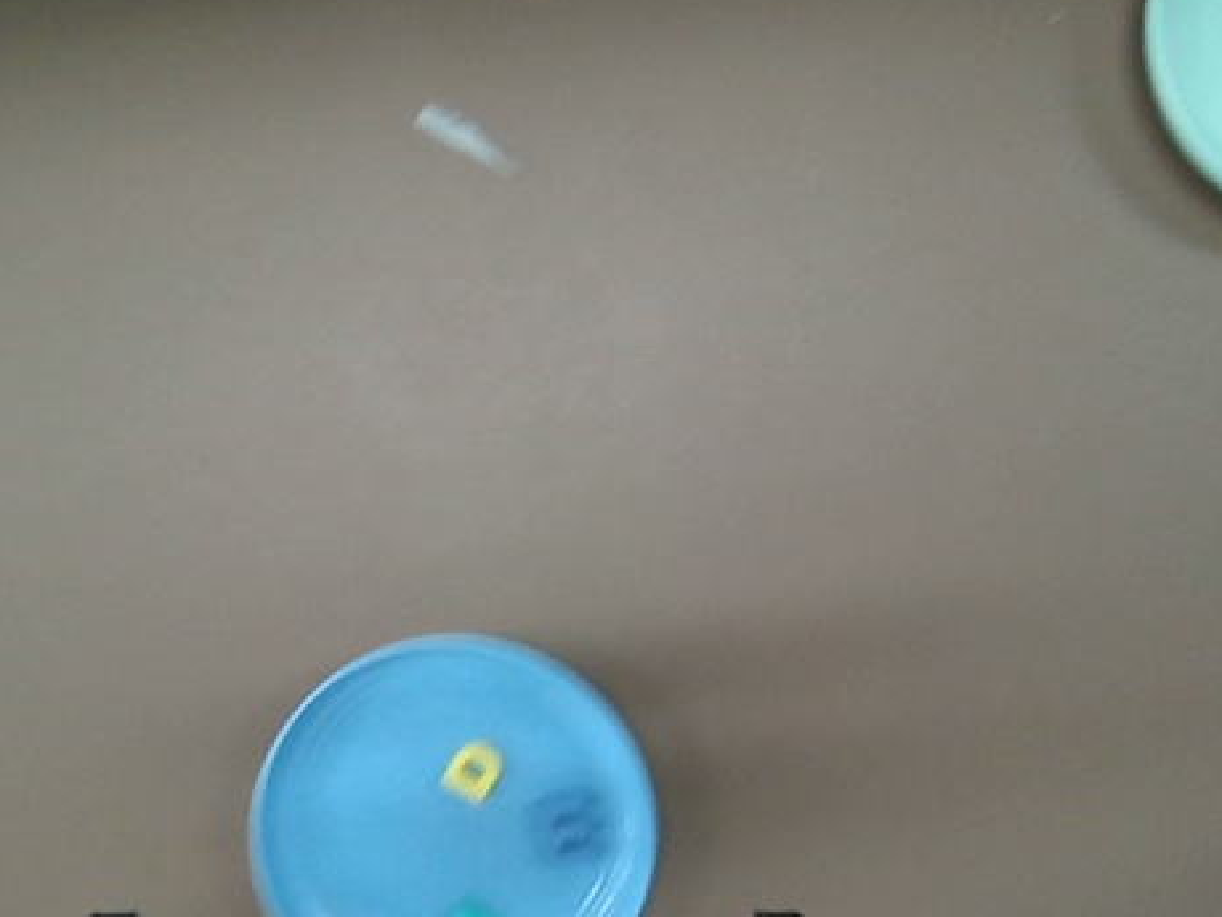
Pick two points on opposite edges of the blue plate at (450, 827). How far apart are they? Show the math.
Actual span ≈ 19.8 cm
Edges: (251, 834), (654, 834)
Span in the image = 654 − 251 = 403 px
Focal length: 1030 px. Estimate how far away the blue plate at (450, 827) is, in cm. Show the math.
Depth = focal length × actual span ÷ span in the image = 1030 × 19.8 ÷ 403 = 50.6 cm
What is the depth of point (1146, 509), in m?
0.51
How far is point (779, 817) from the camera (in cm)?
52.4
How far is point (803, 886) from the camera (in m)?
0.53
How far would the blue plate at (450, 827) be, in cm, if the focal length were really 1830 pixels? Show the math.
Depth = focal length × actual span ÷ span in the image = 1830 × 19.8 ÷ 403 = 89.9 cm
